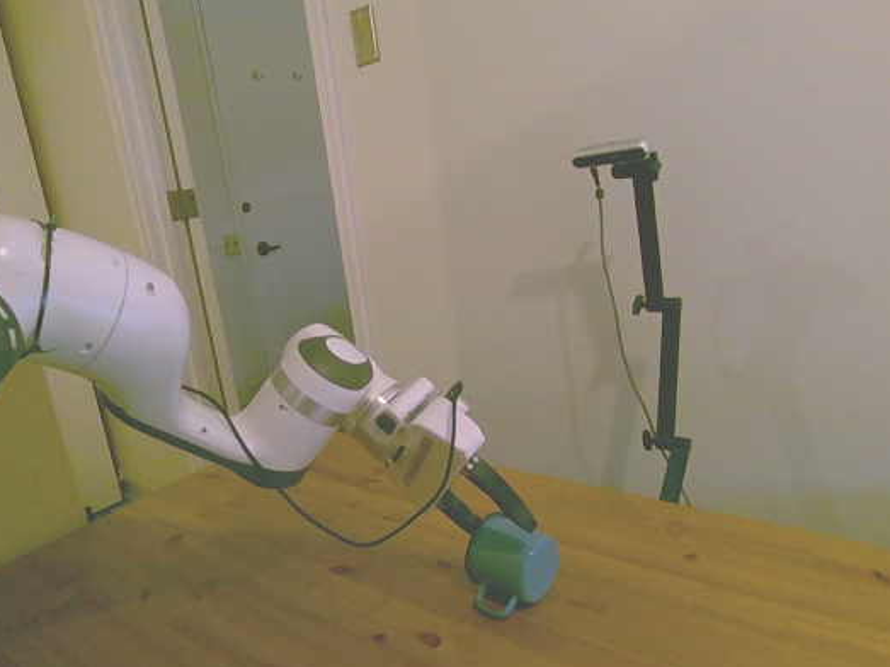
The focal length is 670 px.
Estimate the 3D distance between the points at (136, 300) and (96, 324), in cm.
3.6
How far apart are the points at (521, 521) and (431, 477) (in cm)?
11.6
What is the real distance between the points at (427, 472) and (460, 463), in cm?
7.0
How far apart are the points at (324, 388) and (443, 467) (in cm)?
16.4
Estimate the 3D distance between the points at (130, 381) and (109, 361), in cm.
3.3
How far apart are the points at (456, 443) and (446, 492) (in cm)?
14.2
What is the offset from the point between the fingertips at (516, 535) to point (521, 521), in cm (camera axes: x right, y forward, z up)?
-0.2, -4.2, 2.6
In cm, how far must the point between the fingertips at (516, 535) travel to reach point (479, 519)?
5.8
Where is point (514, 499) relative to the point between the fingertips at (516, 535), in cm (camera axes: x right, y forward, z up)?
-0.8, -3.4, 4.8
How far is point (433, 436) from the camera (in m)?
0.715
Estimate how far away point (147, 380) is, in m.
0.566
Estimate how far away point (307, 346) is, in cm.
70.8
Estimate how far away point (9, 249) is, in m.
0.474
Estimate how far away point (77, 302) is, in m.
0.499
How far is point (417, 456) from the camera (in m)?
0.777
